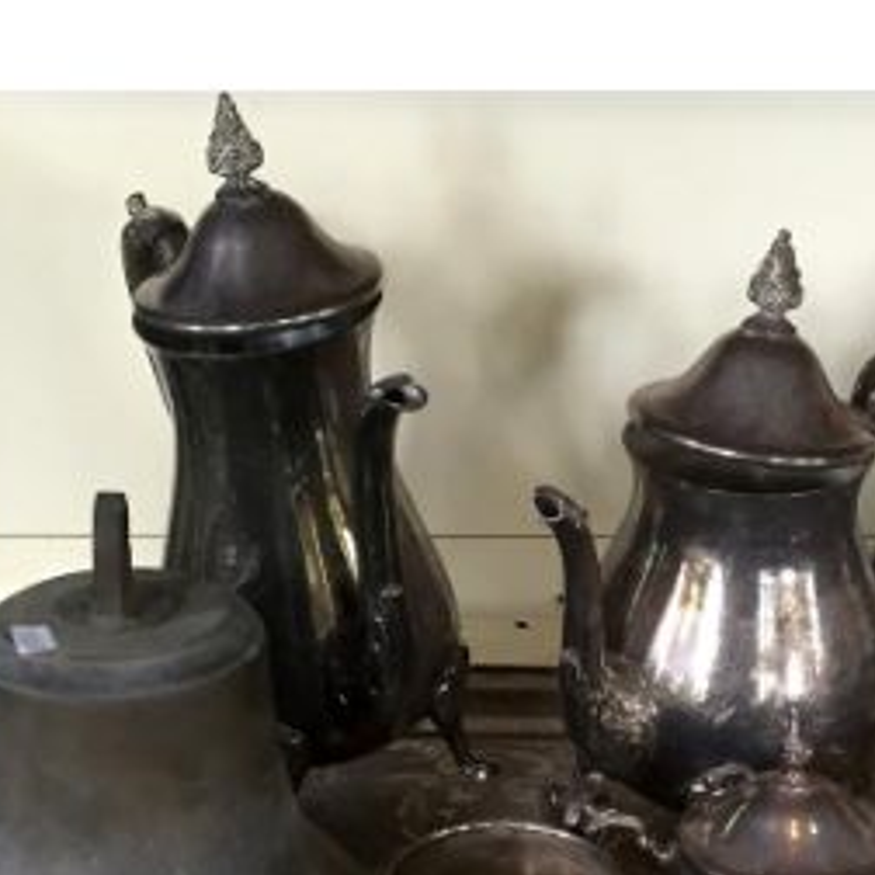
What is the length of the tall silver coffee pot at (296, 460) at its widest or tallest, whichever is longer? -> 0.27m.
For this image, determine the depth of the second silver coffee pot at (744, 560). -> 1.21m.
